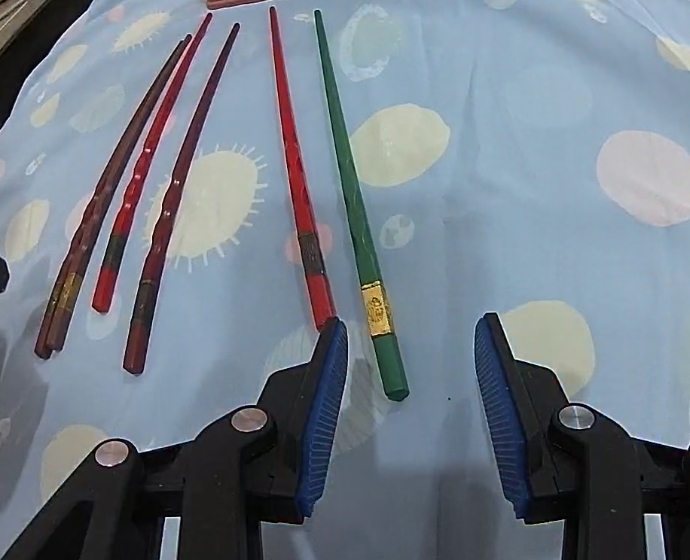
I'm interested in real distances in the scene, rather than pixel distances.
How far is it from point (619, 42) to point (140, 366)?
0.850 feet

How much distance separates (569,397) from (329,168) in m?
0.13

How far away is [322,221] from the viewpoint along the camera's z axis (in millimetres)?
184

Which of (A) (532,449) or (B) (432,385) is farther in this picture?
(B) (432,385)

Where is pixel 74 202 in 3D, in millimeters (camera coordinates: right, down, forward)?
(-165, -40, 245)

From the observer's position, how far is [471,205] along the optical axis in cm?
16.6

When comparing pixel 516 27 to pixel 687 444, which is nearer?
pixel 687 444

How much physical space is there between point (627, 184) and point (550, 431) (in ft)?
0.39

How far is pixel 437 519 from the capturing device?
0.12 m

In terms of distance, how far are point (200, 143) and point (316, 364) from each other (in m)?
0.17

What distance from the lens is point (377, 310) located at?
157mm

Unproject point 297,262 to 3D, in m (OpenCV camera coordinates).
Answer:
(-0.018, -0.007, 0.179)

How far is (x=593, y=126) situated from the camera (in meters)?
0.17

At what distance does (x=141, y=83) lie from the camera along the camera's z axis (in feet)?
0.94

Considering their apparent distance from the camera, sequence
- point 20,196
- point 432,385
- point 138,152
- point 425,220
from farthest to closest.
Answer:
point 20,196, point 138,152, point 425,220, point 432,385

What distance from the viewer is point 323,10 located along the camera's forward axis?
263mm

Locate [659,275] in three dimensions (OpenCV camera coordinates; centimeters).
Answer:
(10.4, 0.2, 13.1)

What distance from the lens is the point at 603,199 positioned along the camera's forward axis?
150 millimetres

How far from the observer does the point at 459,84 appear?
19.8 cm

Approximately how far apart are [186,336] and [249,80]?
0.15 meters

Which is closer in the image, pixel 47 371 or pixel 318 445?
pixel 318 445

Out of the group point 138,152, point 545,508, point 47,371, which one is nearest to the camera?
point 545,508

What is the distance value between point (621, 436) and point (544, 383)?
0.02m
